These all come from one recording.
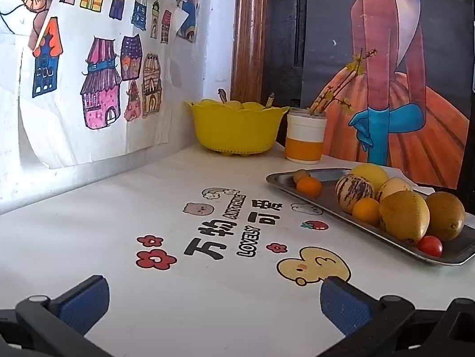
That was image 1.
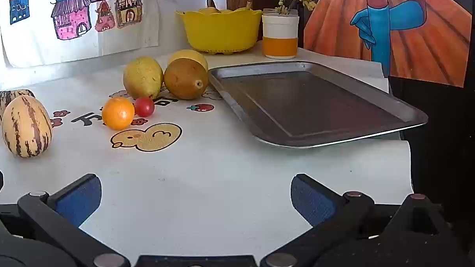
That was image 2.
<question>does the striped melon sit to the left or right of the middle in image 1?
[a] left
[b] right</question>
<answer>[b] right</answer>
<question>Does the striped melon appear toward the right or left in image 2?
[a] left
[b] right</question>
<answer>[a] left</answer>
